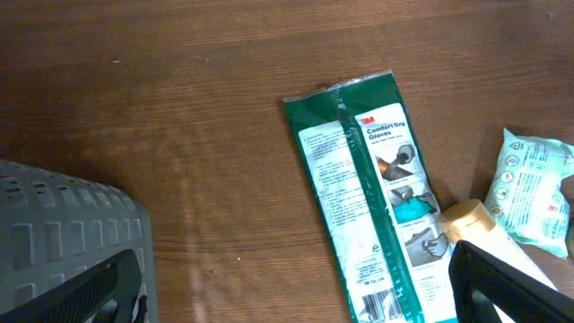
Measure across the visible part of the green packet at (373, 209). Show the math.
Actual size ≈ 12.5 cm
Edge pixels: (325, 224), (431, 191)
Size in the image = √((431 - 325)² + (224 - 191)²) = 111 px
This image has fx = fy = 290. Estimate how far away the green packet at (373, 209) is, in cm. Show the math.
Distance from the camera = focal length · actual size / size in the image = 290 · 12.5 / 111 = 32.7 cm
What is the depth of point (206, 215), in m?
0.356
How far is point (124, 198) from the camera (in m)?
0.312
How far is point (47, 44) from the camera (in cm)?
40.7
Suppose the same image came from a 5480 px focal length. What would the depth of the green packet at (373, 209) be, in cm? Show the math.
Distance from the camera = focal length · actual size / size in the image = 5480 · 12.5 / 111 = 617.1 cm
